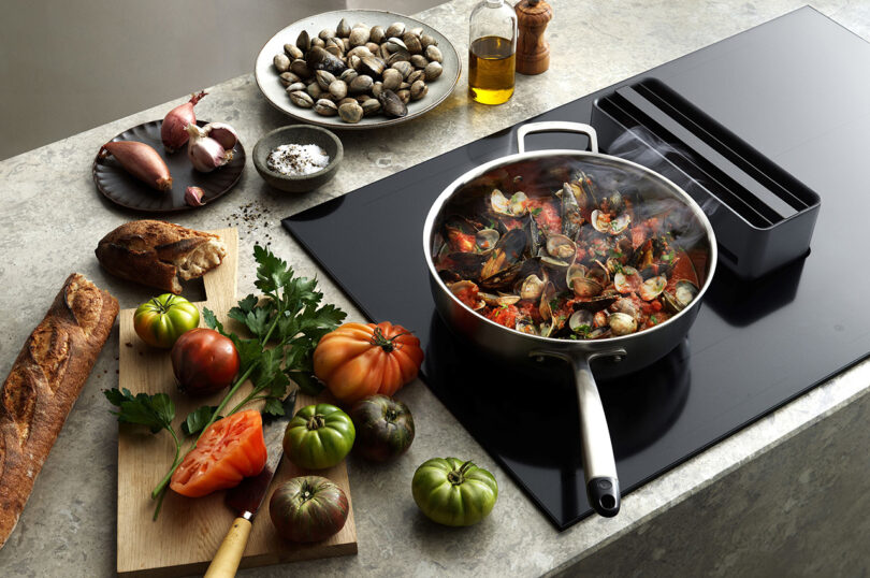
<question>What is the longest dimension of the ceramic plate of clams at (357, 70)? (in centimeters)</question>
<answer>Approx. 23.9 cm.</answer>
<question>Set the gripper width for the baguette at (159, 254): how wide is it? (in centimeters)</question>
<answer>Approx. 6.7 cm.</answer>
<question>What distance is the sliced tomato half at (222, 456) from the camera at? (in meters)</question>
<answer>Approx. 1.225 m.</answer>
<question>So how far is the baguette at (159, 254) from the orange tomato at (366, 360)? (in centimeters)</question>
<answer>Approx. 26.7 cm.</answer>
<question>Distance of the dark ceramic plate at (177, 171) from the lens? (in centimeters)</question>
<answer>Approx. 157.9 cm.</answer>
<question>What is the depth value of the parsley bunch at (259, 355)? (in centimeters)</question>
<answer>Approx. 133.4 cm.</answer>
